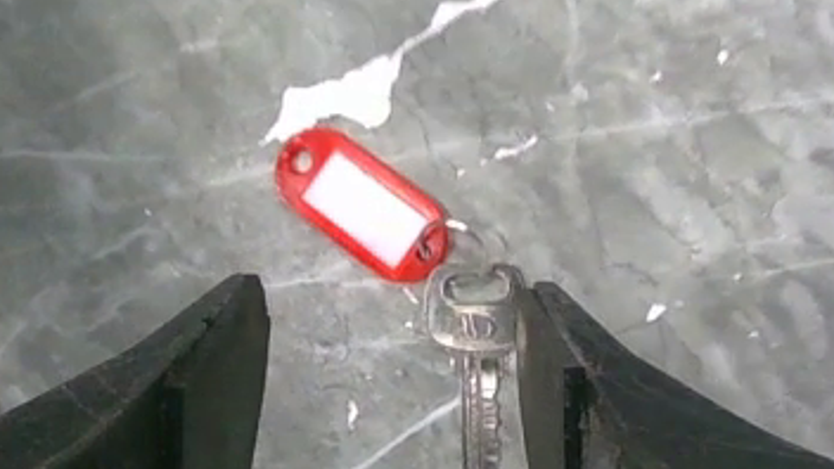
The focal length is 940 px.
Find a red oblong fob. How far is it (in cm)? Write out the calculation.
Location: (339, 188)
Opposite edges: (282, 147), (440, 260)
Apparent size = √((440 − 282)² + (260 − 147)²) = 194 px
Actual size ≈ 4.9 cm
Distance from the camera = focal length × actual size / apparent size = 940 × 4.9 / 194 = 23.7 cm
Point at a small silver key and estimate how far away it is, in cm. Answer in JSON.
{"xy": [470, 302], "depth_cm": 21.5}
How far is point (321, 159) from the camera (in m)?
0.23
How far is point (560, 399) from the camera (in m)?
0.10
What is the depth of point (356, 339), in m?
0.22
